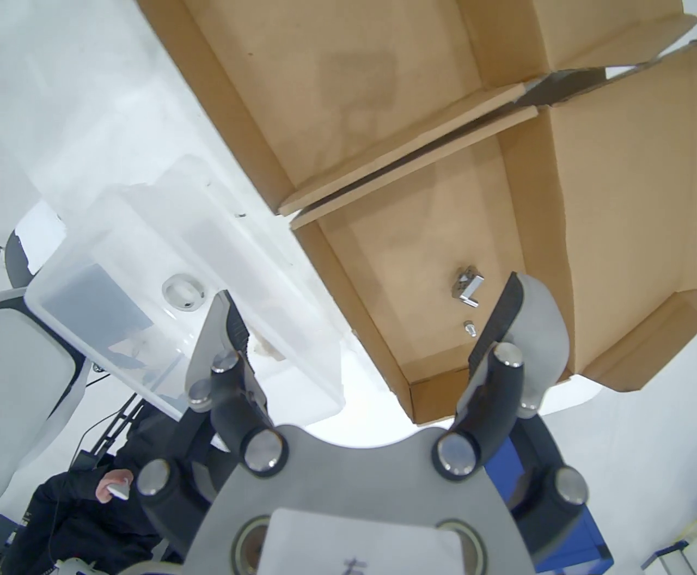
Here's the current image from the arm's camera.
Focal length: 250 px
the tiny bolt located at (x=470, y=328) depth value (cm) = 35.5
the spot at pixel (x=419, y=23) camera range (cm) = 21.0
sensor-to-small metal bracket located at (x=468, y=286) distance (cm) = 30.8
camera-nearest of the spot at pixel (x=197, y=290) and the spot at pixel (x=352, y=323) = spot at pixel (x=352, y=323)
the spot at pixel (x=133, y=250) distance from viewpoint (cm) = 29.7
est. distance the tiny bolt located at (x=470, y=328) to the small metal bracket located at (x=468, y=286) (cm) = 8.4
